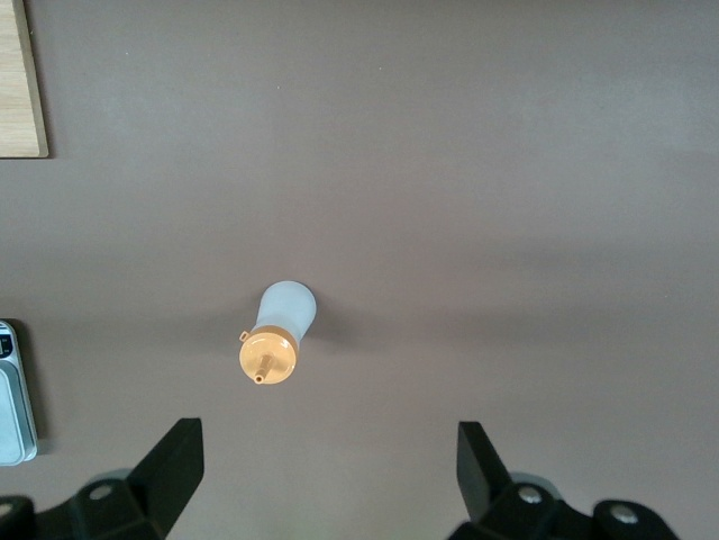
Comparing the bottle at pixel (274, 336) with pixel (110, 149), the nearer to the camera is the bottle at pixel (274, 336).
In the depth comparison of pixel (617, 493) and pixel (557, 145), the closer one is pixel (557, 145).
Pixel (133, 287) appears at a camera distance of 55.6 centimetres.
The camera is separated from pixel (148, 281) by 55.4 centimetres.
